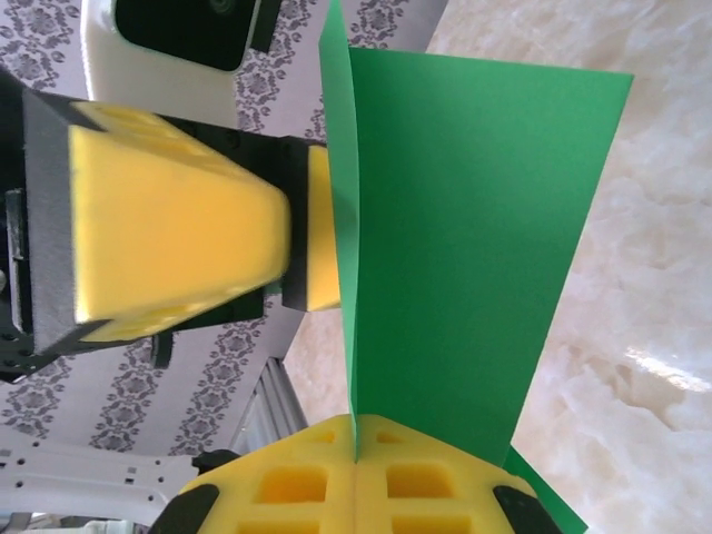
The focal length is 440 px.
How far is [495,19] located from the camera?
50.6cm

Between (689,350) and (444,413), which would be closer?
(444,413)

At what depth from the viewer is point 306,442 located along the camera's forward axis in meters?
0.08

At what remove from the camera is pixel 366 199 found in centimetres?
9.4

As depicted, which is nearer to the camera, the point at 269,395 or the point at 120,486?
the point at 120,486

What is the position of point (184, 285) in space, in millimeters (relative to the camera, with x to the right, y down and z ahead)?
(-27, 2, 68)

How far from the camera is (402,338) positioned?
102mm

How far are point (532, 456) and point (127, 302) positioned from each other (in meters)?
0.31

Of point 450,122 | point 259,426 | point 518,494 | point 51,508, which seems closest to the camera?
point 518,494

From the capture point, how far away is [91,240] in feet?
0.20

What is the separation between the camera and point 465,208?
0.09 m

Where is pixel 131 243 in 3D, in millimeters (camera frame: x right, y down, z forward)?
(-33, -4, 65)

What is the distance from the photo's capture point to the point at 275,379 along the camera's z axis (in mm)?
724

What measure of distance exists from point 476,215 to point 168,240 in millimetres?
62

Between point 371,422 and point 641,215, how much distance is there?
0.935ft

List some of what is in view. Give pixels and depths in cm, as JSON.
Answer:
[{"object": "paper", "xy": [467, 221], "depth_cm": 9.5}]

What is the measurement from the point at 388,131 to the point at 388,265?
0.094 ft

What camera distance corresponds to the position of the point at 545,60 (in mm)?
413
